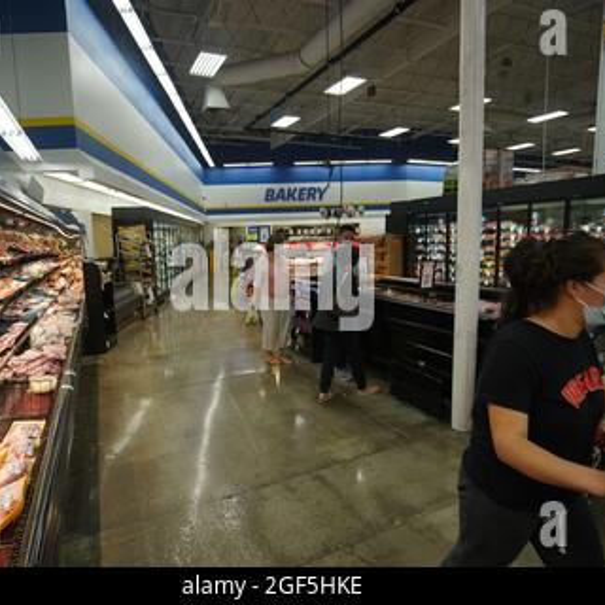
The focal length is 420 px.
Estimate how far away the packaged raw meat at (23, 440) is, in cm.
202.0
